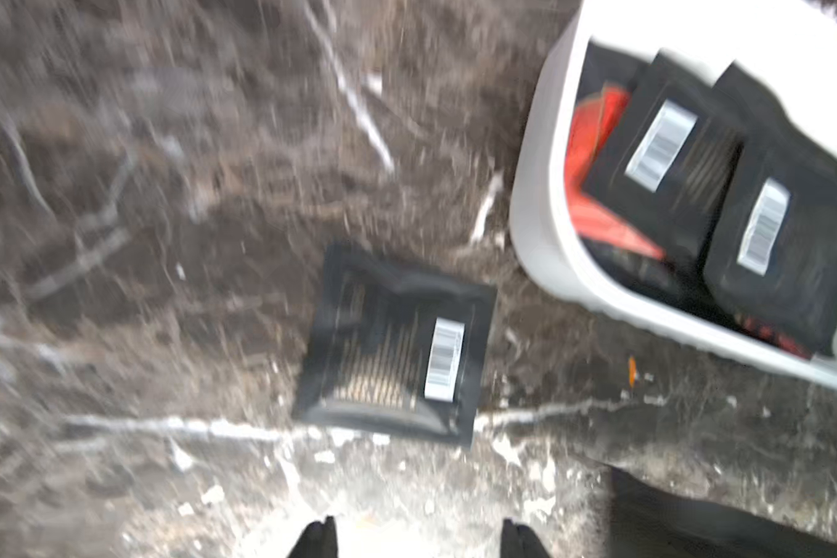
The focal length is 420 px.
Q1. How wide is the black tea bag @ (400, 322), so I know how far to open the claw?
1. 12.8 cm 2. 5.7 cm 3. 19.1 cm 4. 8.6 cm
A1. 4.

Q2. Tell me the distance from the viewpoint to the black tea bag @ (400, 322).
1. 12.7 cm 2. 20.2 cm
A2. 2.

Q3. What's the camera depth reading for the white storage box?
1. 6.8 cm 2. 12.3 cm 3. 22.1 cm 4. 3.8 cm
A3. 3.

